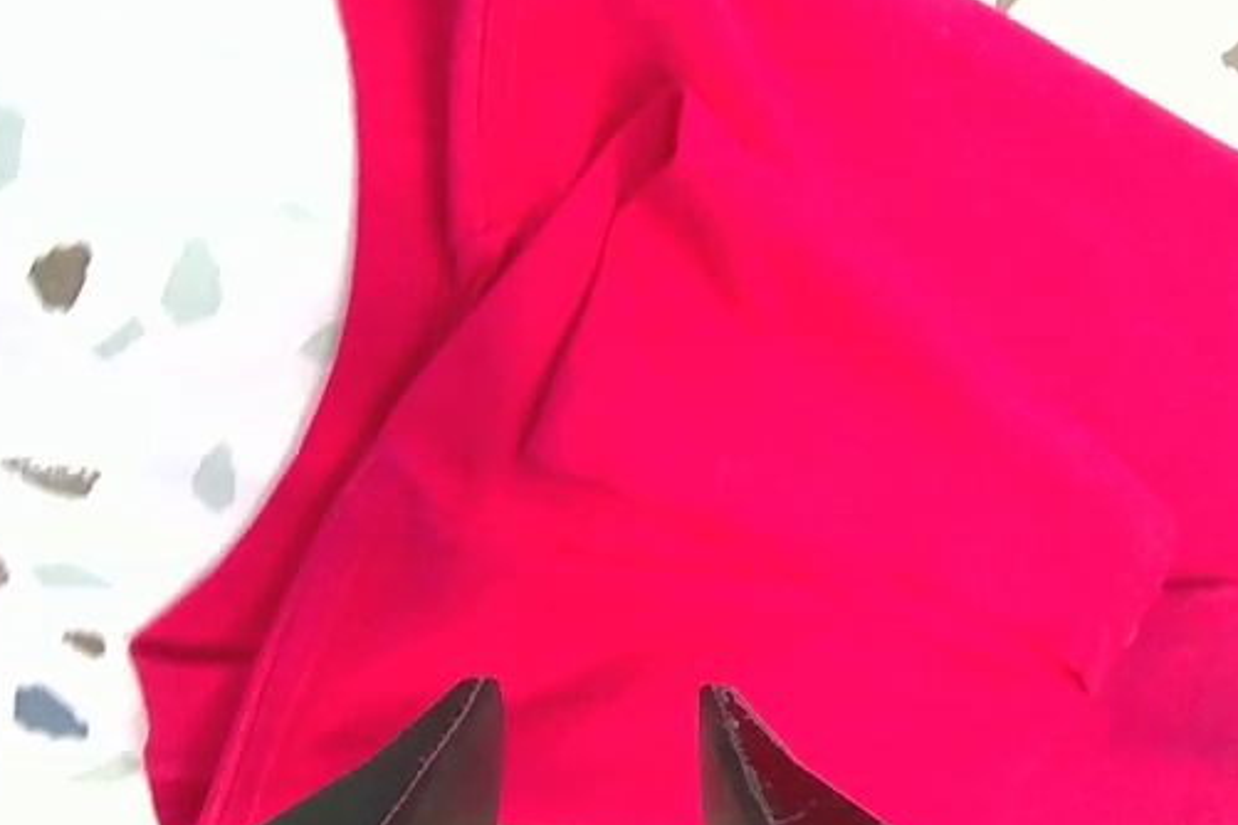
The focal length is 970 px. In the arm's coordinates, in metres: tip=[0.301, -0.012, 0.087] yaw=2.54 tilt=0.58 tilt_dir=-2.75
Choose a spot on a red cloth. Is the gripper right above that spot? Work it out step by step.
Red cloth: at (819, 354)
Where the gripper would land: (498, 541)
Error right in the image ~ 0.078 m
Error up in the image ~ 0.037 m
Image right, in the arm's axes = (cos(yaw), sin(yaw)) = (cos(2.54), sin(2.54)) = (-0.824, 0.566)
Image up, in the arm's axes = (-sin(yaw), cos(yaw)) = (-0.566, -0.824)
Move = error right * image right + error up * image up = 0.078 * (-0.824, 0.566) + 0.037 * (-0.566, -0.824) = (-0.085, 0.014) m
Target = tip + move = (0.301, -0.012) + (-0.085, 0.014) = (0.216, 0.002) m
Distance to move = sqrt((-0.085)**2 + 0.014**2) = 0.086 m
Lined up (within 0.02 m)? 0.086 >= 0.02, so no
